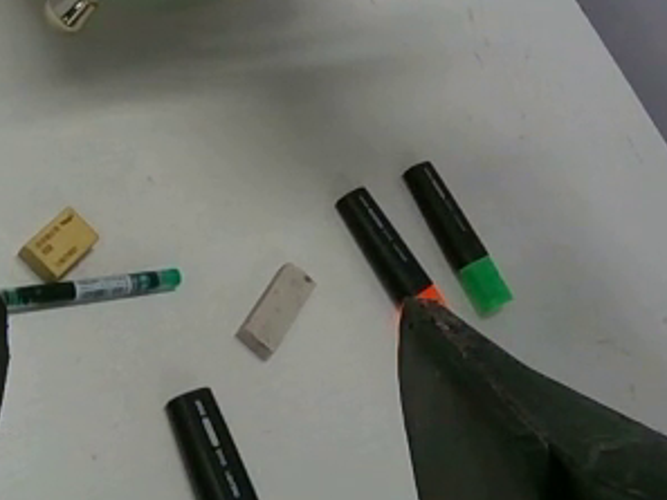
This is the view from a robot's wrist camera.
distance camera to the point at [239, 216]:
491 millimetres.
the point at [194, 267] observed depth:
459 millimetres.
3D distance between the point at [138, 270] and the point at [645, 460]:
377 millimetres.
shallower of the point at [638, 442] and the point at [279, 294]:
The point at [638, 442].
